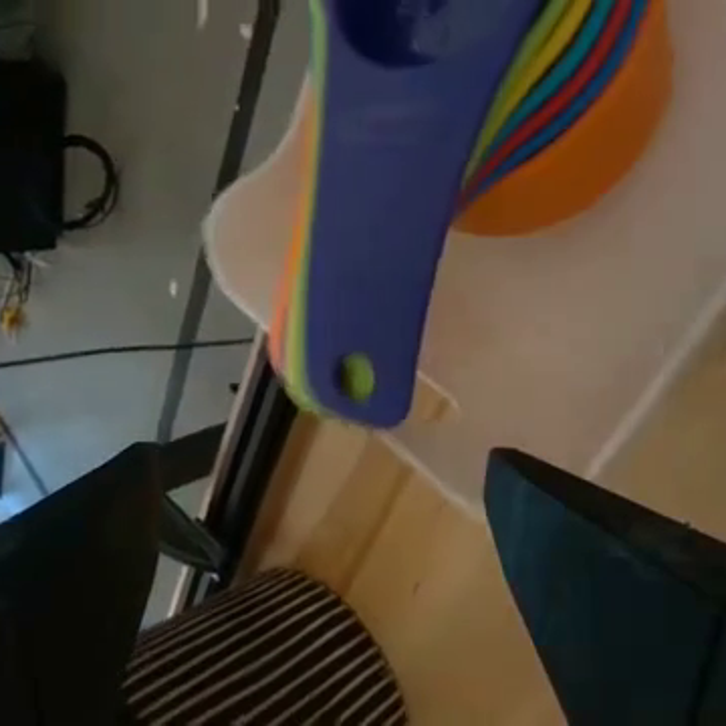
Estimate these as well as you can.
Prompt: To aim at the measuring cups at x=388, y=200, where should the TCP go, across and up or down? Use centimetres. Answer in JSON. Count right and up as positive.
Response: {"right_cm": 1.2, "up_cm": 4.2}

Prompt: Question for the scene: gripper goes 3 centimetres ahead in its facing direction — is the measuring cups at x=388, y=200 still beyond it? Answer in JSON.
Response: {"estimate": true}

